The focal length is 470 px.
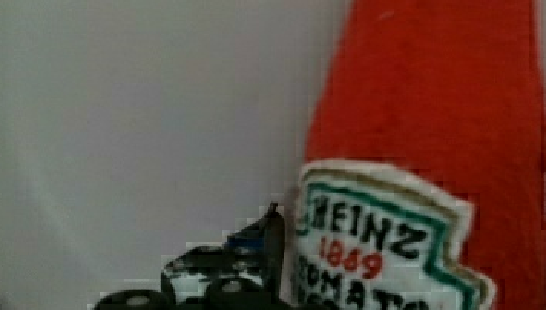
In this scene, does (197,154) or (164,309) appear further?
(197,154)

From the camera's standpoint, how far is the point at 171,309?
0.337 ft

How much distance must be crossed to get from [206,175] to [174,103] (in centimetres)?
2.7

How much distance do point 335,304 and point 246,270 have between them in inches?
1.48

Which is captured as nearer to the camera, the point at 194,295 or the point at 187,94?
the point at 194,295

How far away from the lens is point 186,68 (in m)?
0.161

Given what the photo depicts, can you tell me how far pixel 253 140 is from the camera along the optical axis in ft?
0.544

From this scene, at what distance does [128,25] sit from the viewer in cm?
15.8

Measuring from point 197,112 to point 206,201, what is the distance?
0.031 m

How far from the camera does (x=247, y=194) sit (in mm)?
168

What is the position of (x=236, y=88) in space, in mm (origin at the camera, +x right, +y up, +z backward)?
(-12, 23, -162)

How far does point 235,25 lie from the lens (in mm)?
158

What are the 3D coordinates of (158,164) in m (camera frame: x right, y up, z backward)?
(-0.040, -0.003, -0.167)

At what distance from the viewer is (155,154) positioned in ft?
0.546

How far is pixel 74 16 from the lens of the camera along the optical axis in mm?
156

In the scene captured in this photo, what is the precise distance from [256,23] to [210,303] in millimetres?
94

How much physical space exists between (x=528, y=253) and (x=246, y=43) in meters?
0.109

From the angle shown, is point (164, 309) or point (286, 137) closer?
point (164, 309)

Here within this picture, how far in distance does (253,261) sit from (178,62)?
0.076 metres

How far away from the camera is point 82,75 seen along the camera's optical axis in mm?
161

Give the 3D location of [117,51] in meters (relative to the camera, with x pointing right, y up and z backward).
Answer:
(-0.052, 0.034, -0.159)
